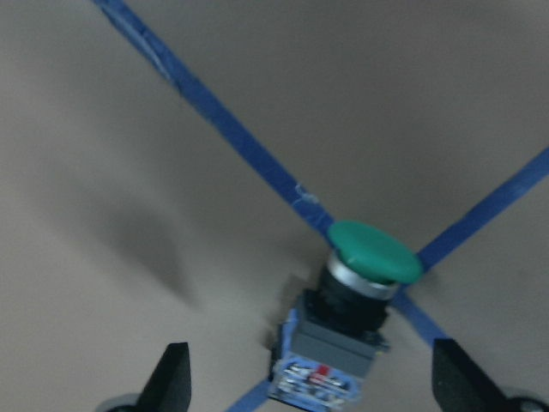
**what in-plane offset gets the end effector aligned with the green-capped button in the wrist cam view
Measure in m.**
right 0.022 m, up 0.042 m

